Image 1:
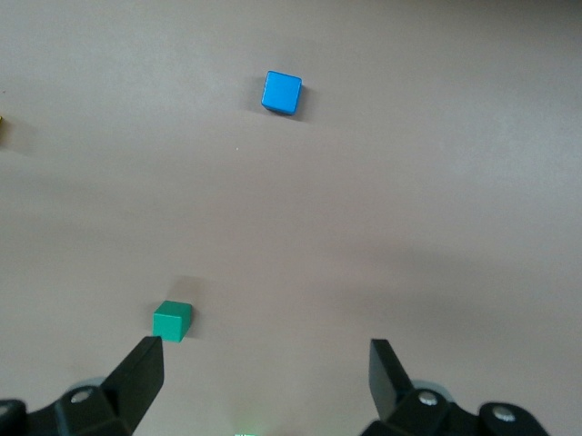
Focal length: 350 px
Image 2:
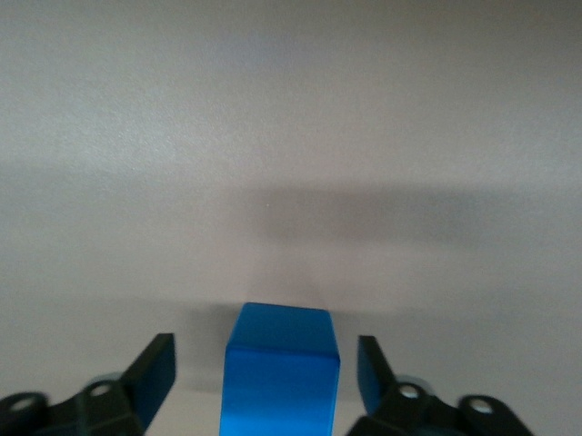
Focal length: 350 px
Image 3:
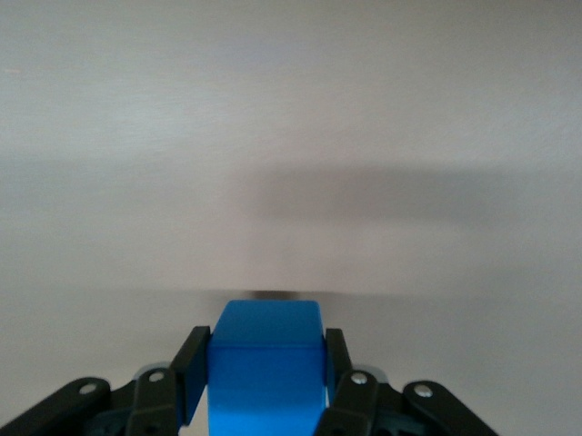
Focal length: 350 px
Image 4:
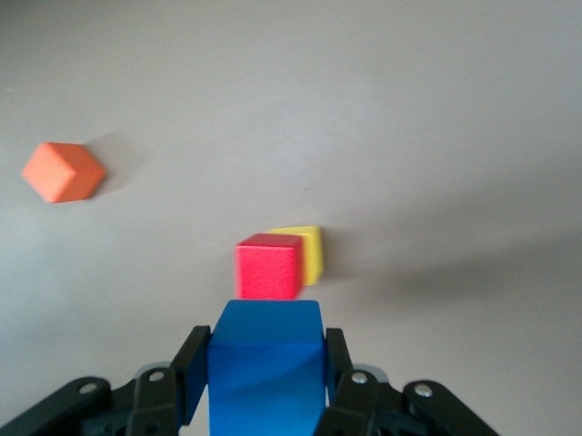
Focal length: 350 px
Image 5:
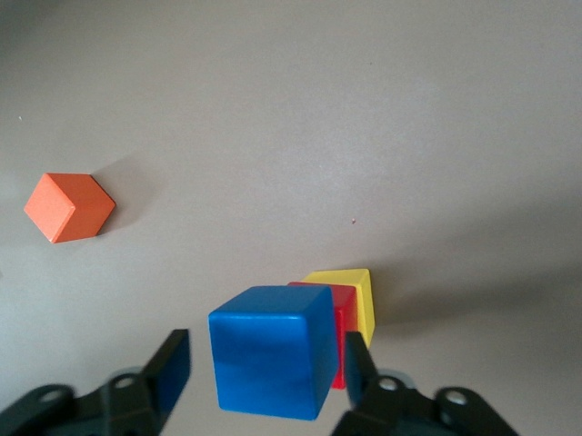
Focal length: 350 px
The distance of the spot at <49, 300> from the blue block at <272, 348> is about 39.0 centimetres.
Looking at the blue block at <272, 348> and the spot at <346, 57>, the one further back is the spot at <346, 57>.
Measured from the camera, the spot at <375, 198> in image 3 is 20.1 centimetres away.
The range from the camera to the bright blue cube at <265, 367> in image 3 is 14.9 centimetres.
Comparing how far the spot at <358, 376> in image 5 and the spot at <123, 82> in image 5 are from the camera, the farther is the spot at <123, 82> in image 5.
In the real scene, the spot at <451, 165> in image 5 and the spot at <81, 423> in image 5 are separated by 26.0 centimetres, point to point.
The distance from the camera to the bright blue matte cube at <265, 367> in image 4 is 15.1 centimetres.
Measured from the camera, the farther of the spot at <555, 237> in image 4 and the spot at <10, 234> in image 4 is the spot at <10, 234> in image 4.
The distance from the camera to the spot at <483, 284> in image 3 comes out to 21.1 centimetres.
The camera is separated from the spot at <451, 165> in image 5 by 26.1 centimetres.
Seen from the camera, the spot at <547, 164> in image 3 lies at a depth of 19.6 centimetres.
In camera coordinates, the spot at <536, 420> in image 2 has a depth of 21.2 centimetres.
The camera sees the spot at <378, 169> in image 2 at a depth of 18.9 centimetres.
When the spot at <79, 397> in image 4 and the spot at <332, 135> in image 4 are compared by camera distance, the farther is the spot at <332, 135> in image 4.
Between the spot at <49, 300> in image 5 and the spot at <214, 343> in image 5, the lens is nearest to the spot at <214, 343> in image 5.
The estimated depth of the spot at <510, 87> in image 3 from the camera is 18.8 centimetres.
